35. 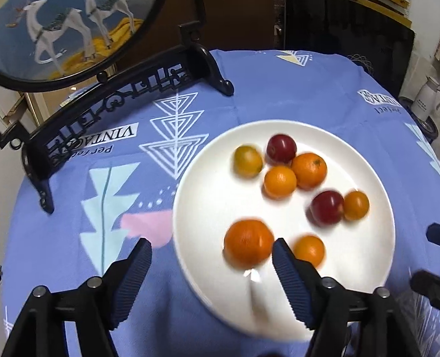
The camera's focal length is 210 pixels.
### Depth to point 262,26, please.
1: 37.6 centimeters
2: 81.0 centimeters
2

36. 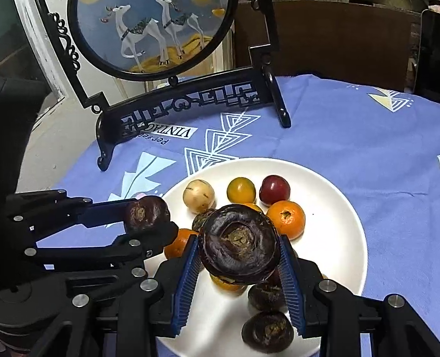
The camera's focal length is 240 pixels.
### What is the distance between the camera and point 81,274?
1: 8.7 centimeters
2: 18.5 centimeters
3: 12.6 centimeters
1

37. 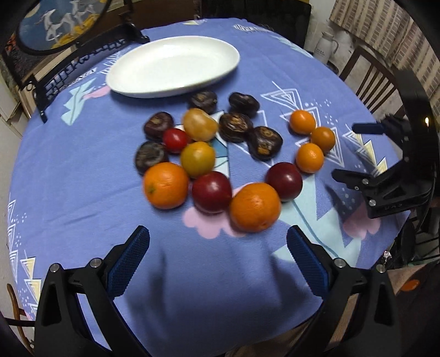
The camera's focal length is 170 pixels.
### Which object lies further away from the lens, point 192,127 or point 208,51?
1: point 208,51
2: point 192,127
1

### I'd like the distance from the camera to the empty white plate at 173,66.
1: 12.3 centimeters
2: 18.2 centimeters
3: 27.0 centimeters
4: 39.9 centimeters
3

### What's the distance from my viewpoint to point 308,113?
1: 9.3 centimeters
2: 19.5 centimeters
2

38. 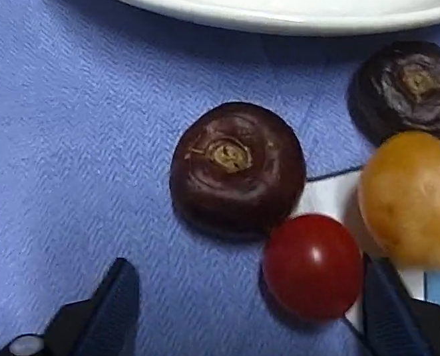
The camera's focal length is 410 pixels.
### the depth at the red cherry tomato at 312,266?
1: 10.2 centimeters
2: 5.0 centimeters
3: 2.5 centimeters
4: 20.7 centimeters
1

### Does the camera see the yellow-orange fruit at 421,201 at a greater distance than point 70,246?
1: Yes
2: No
2

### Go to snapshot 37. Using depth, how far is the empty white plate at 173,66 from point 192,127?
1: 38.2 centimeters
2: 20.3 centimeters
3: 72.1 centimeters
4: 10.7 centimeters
2

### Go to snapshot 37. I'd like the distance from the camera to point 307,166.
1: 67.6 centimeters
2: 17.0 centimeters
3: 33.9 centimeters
2

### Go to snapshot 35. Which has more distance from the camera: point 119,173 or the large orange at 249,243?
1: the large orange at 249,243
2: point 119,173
2

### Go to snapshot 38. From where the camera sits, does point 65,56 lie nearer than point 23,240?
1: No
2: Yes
1

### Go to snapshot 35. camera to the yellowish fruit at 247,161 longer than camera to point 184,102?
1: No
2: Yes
1

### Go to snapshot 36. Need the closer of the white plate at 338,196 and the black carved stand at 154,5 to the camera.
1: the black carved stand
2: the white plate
2

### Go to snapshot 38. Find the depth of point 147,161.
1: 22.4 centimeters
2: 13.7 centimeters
2

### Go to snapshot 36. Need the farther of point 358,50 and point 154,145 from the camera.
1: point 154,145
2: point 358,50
2

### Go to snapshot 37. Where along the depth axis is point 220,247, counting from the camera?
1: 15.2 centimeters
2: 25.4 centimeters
1

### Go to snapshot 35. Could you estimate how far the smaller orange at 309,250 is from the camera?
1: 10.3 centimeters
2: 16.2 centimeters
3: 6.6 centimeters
2

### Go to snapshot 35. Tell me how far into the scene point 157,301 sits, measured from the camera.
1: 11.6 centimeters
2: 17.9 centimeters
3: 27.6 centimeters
2

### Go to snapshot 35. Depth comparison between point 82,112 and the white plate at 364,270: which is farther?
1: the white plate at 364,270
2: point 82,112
2

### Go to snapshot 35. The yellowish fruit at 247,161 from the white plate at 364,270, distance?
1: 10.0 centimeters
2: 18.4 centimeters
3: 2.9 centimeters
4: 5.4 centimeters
2

